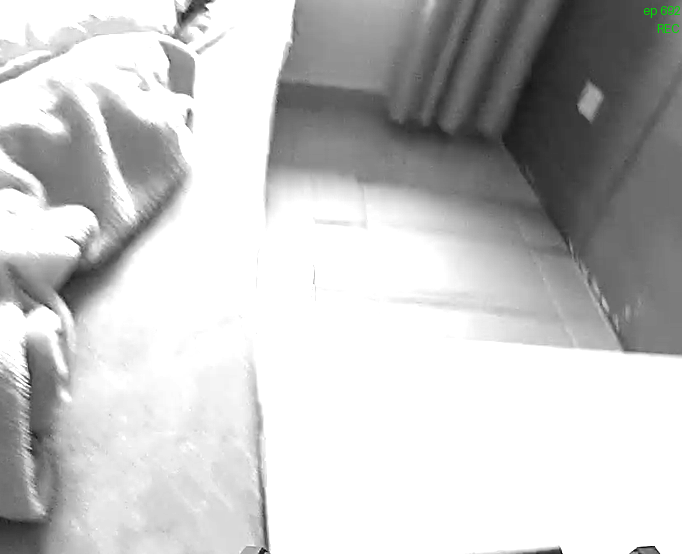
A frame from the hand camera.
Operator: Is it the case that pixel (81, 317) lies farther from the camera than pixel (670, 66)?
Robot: no
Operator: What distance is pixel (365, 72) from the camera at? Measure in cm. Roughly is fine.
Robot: 167 cm
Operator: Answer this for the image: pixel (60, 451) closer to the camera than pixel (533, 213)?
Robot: yes
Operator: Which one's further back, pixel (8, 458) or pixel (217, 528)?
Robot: pixel (217, 528)
